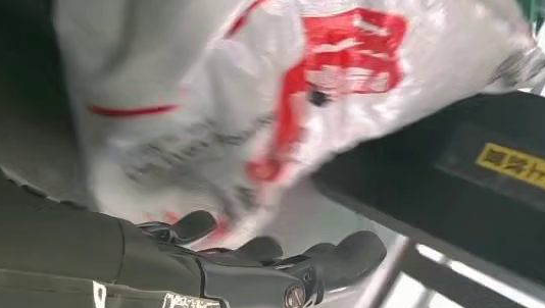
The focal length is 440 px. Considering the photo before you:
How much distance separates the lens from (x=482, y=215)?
295 mm

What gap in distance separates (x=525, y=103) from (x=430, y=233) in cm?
11.8

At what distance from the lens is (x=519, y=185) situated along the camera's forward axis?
0.967 ft

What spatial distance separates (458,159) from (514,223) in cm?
5.7

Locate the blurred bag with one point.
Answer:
(281, 39)

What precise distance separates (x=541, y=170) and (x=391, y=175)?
9.7 cm

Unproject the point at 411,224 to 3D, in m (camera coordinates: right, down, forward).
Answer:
(0.097, 0.049, 0.311)

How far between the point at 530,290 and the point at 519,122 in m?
0.114

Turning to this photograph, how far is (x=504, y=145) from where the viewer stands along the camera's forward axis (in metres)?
0.311

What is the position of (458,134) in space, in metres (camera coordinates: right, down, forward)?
(0.138, -0.015, 0.327)

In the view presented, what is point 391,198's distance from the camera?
0.324 meters

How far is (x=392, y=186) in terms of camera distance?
12.93 inches

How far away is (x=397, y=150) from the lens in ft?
1.114

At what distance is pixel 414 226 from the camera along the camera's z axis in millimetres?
310

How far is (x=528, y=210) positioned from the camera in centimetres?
28.6
